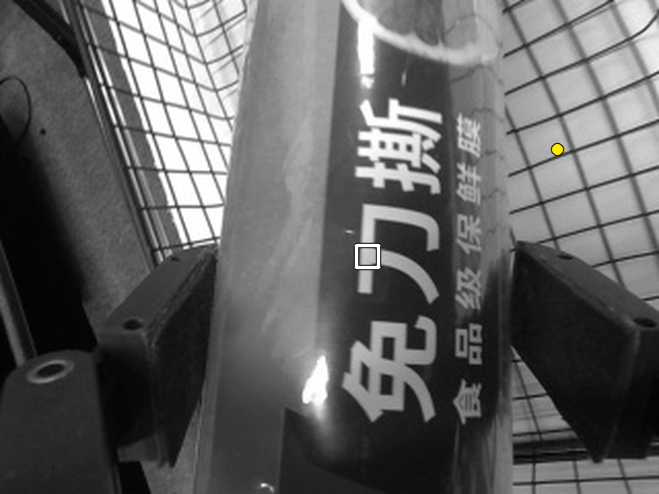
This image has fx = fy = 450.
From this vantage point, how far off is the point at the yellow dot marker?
About 14.9 cm.
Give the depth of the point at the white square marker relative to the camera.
About 6.1 cm.
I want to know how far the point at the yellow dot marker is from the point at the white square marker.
About 11.7 cm.
